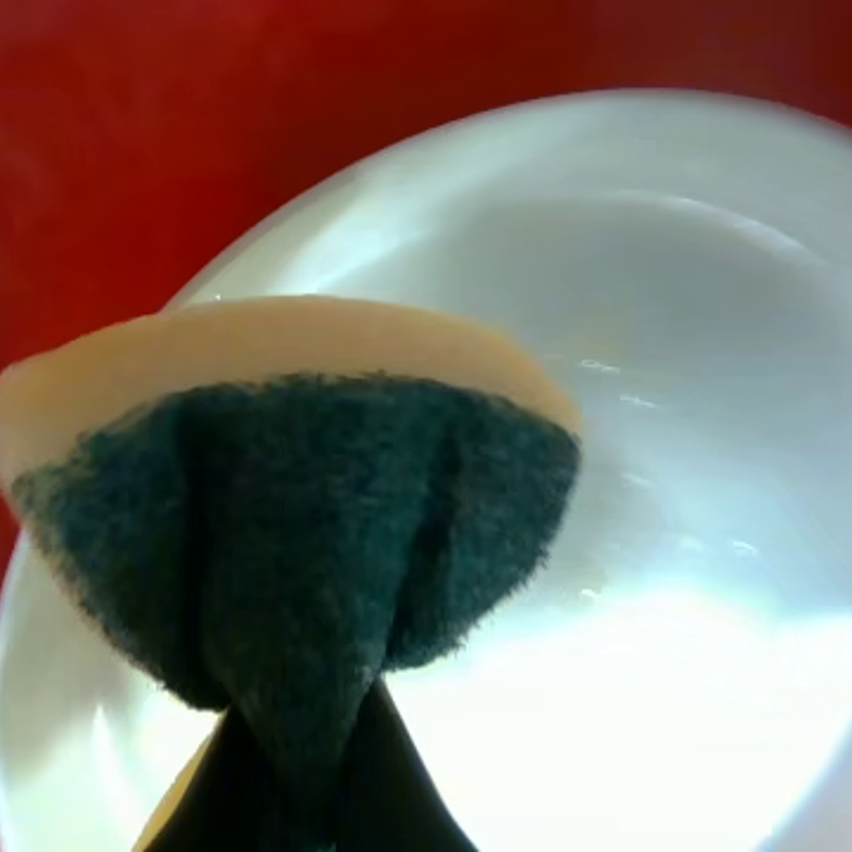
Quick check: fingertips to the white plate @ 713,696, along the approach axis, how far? 4.4 cm.
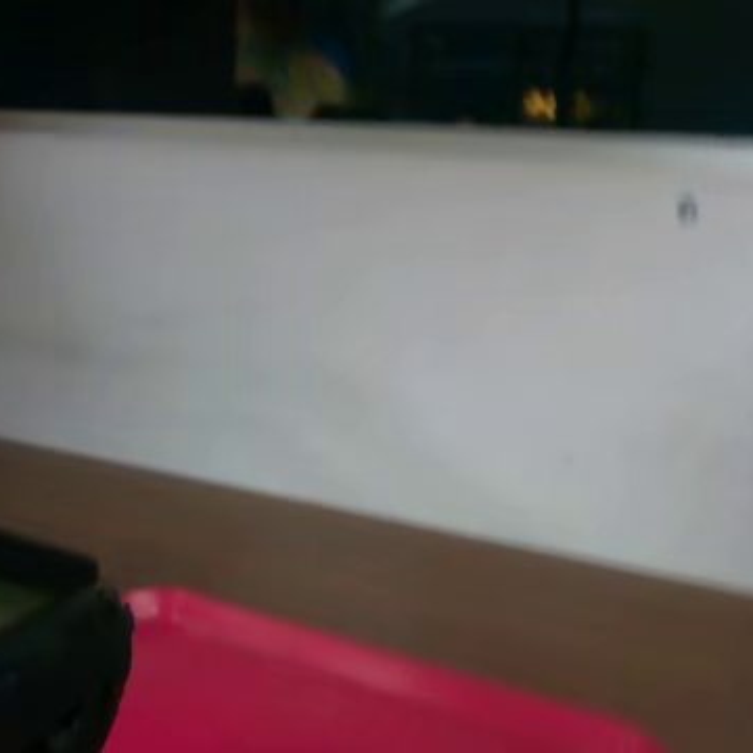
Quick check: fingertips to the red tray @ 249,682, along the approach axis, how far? 25.2 cm.
